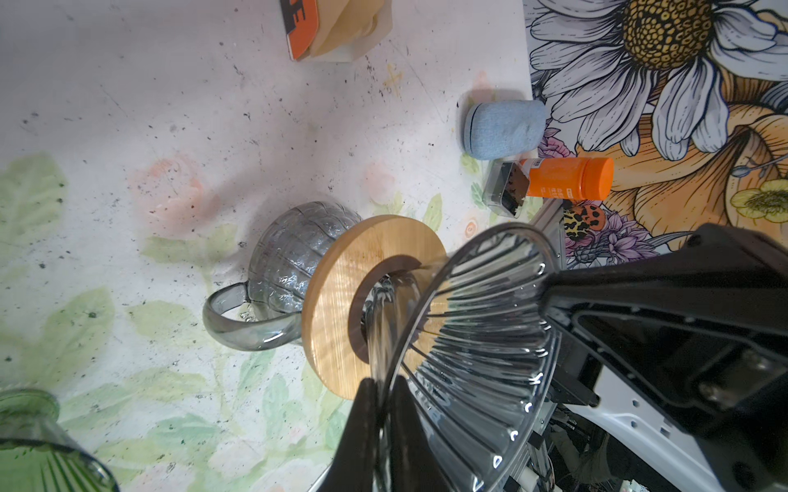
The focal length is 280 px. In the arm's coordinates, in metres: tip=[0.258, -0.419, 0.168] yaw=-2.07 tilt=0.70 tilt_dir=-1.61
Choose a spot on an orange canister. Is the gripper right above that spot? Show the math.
Orange canister: pixel (570, 178)
Where the gripper would land: (321, 337)
Offset right in the picture ≈ 0.369 m
Offset up in the picture ≈ 0.074 m
Picture right, in the arm's axes = (cos(yaw), sin(yaw)) = (cos(-2.07), sin(-2.07)) = (-0.479, -0.878)
Picture up, in the arm's axes = (-sin(yaw), cos(yaw)) = (0.878, -0.479)
Move = offset right × picture right + offset up × picture up = 0.369 × (-0.479, -0.878) + 0.074 × (0.878, -0.479) = (-0.112, -0.359) m
Target = tip + move = (0.258, -0.419) + (-0.112, -0.359) = (0.146, -0.778) m
Length of the move = √((-0.112)² + (-0.359)²) = 0.376 m
Lined up (within 0.02 m)? 0.376 ≥ 0.02, so no
